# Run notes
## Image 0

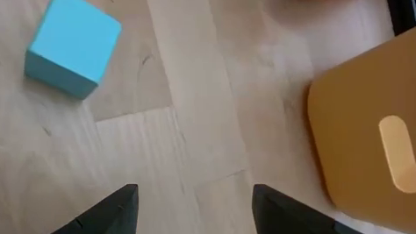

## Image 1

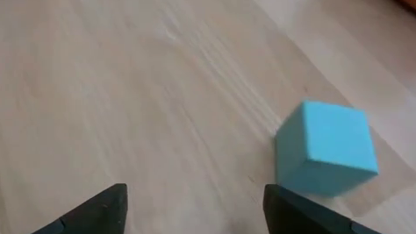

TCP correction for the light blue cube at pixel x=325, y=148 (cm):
5.2 to the right / 1.5 up
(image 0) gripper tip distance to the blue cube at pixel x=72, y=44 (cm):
7.6
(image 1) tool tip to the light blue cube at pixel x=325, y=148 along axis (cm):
1.0
